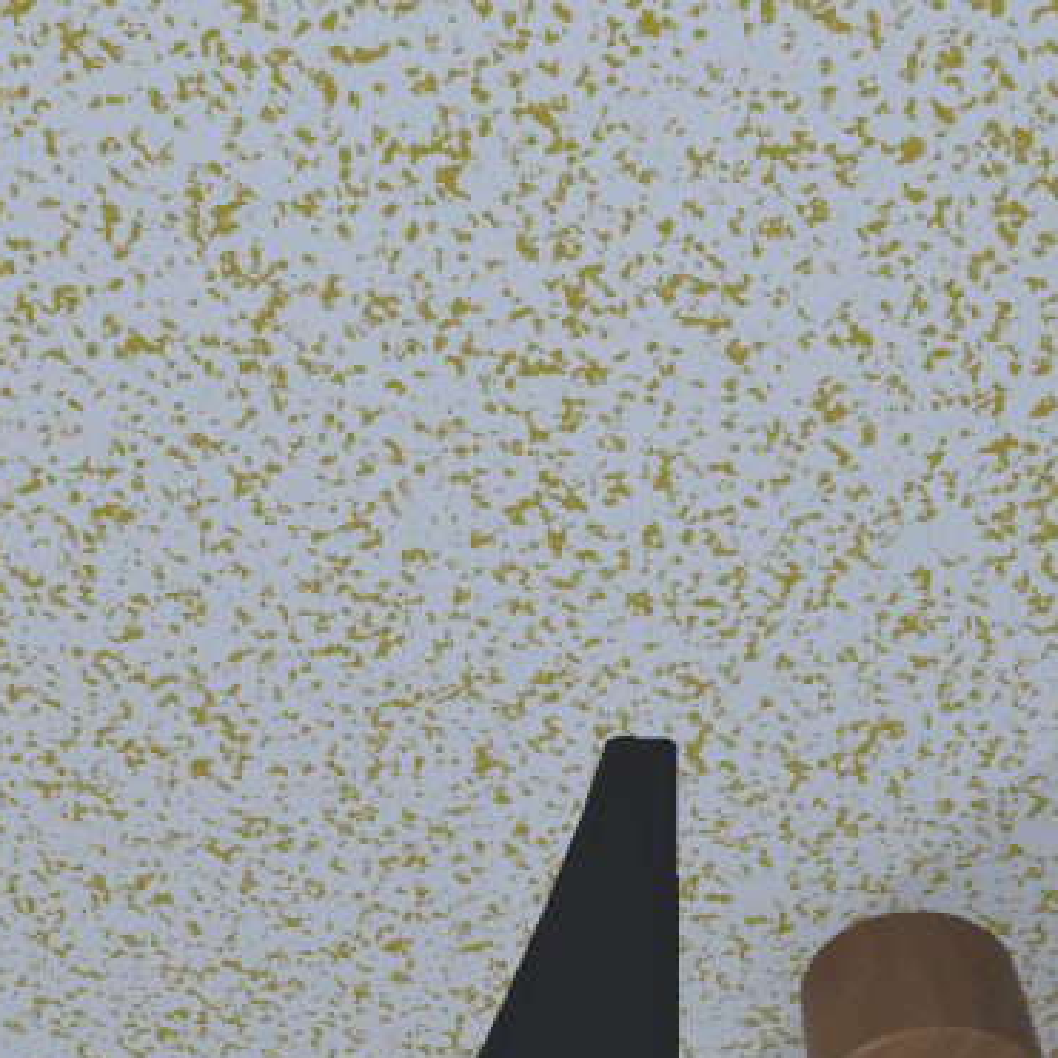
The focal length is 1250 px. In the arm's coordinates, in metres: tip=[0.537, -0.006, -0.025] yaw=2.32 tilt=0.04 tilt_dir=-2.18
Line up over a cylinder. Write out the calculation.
Cylinder: at (922, 1053)
Where the gripper would land: (834, 578)
Offset right in the picture ≈ 0.013 m
Offset up in the picture ≈ -0.058 m
Picture right, in the arm's axes = (cos(yaw), sin(yaw)) = (cos(2.32), sin(2.32)) = (-0.681, 0.732)
Picture up, in the arm's axes = (-sin(yaw), cos(yaw)) = (-0.732, -0.681)
Move = offset right * picture right + offset up * picture up = 0.013 * (-0.681, 0.732) + (-0.058) * (-0.732, -0.681) = (0.034, 0.049) m
Target = tip + move = (0.537, -0.006) + (0.034, 0.049) = (0.571, 0.043) m
Distance to move = sqrt(0.034^2 + 0.049^2) = 0.060 m
Lined up already (within 0.02 m)? 0.060 >= 0.02, so no
